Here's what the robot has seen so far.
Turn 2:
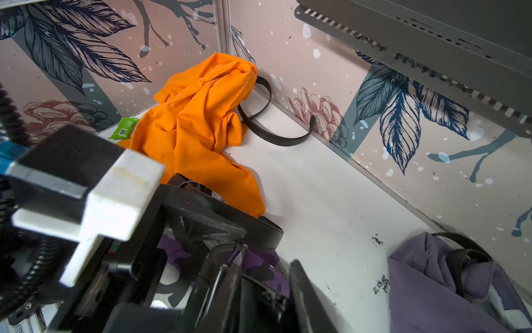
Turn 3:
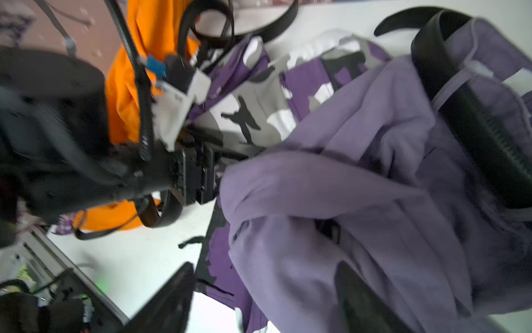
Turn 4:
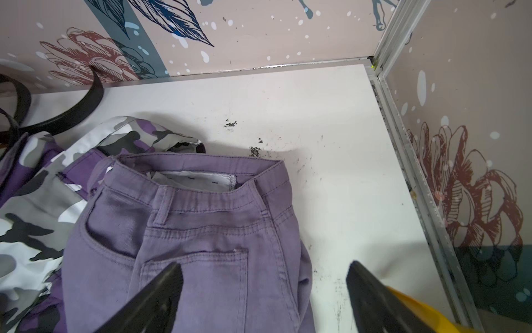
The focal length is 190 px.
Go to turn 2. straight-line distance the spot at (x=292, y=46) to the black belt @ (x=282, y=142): 27.8 cm.
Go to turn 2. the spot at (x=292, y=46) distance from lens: 58.1 cm.
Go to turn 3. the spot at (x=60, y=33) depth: 45.7 cm.
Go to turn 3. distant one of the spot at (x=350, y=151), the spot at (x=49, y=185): The spot at (x=350, y=151).
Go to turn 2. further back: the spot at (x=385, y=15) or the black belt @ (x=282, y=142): The black belt @ (x=282, y=142).
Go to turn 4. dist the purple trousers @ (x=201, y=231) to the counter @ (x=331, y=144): 28.8 cm.
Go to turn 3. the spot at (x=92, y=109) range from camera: 13.2 cm.
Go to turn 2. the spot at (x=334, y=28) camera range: 33.5 cm.
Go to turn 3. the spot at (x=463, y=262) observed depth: 17.3 cm.
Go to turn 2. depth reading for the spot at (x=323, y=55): 52.8 cm.
